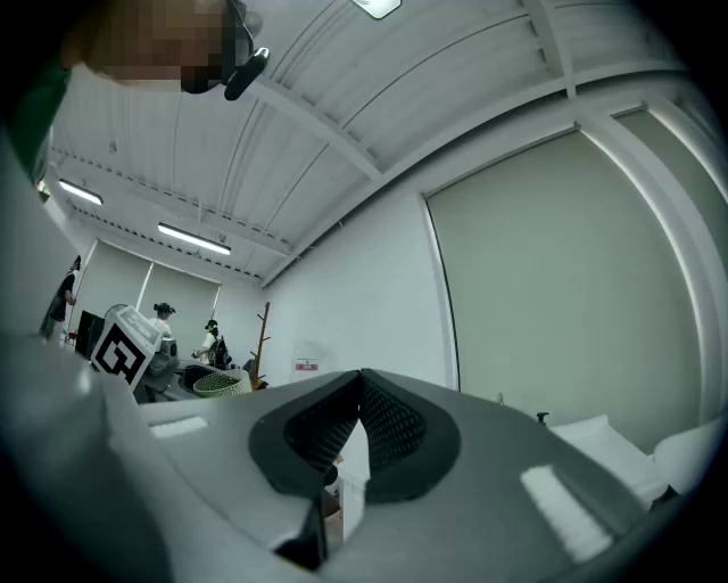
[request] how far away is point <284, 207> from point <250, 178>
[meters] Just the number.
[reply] 0.62
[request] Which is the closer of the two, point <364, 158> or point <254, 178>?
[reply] point <364, 158>
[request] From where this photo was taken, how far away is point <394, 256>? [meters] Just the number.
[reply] 1.43
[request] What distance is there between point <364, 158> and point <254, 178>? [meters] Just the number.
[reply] 1.42
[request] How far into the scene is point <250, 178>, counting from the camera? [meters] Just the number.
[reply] 1.70
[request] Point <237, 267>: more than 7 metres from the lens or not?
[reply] No.
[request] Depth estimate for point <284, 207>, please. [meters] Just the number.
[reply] 2.21
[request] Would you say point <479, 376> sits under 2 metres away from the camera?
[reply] Yes.
